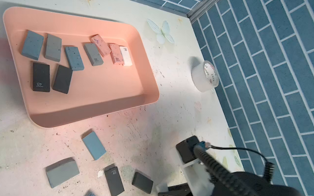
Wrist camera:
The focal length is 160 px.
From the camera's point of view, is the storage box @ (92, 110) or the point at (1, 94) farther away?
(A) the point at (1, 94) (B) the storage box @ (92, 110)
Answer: (B) the storage box @ (92, 110)
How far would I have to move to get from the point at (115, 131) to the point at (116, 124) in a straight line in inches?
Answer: 0.5 inches.
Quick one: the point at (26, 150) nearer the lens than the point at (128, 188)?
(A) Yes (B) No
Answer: (A) Yes
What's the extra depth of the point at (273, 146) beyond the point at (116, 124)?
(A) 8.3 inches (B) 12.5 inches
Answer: (B) 12.5 inches
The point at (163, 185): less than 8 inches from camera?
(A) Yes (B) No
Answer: (B) No
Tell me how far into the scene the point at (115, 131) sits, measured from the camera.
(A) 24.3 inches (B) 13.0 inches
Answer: (B) 13.0 inches
